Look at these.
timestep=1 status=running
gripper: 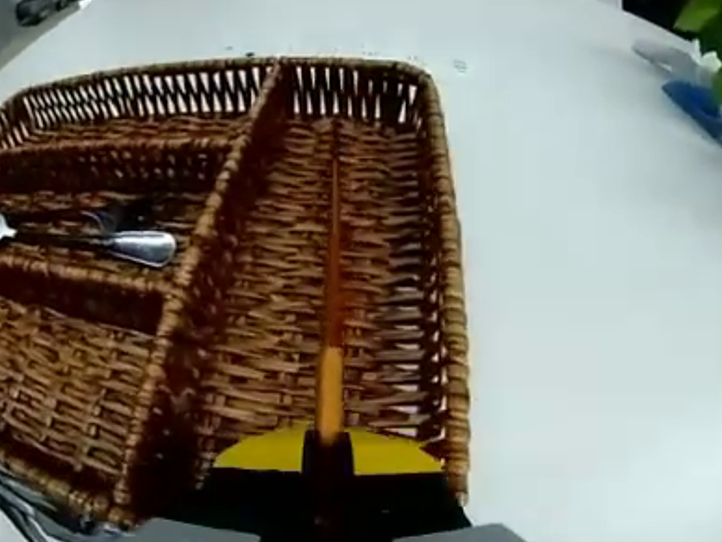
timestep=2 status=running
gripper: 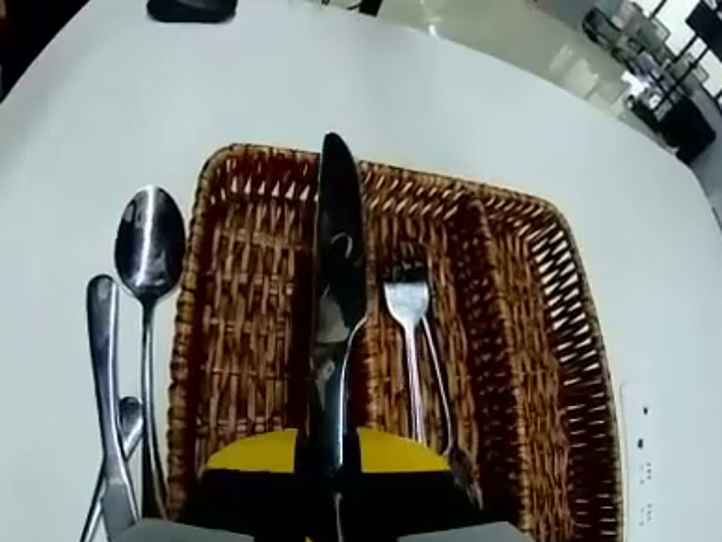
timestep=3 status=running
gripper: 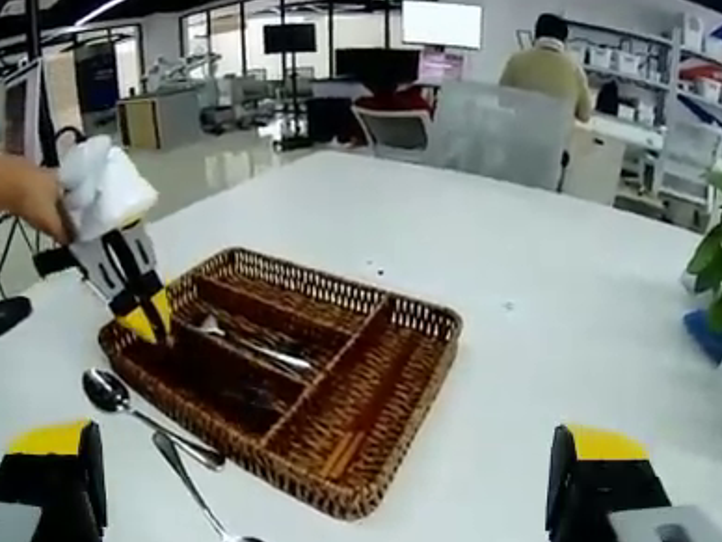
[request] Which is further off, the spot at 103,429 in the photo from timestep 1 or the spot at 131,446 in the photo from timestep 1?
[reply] spot at 103,429 in the photo from timestep 1
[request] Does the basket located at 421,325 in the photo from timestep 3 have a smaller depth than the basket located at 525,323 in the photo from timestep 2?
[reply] no
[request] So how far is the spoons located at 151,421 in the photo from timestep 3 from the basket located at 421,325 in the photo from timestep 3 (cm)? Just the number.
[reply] 33
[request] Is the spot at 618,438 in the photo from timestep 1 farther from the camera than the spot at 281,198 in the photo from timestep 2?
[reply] no
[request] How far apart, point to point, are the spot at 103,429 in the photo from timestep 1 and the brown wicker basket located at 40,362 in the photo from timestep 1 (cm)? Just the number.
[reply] 6
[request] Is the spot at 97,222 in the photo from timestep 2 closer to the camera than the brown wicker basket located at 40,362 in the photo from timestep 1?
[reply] no
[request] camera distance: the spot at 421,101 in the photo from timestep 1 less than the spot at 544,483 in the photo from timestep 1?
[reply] no
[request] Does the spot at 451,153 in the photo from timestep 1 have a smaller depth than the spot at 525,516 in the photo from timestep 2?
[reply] no
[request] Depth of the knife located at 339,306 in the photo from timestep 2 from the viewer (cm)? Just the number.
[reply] 12
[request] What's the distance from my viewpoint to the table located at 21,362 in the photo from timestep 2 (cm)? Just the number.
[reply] 15
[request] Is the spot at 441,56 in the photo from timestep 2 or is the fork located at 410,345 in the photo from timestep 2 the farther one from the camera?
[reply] spot at 441,56 in the photo from timestep 2
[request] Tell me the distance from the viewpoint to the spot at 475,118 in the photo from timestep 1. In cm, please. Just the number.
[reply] 29
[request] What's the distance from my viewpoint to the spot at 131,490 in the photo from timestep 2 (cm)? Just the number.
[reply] 15
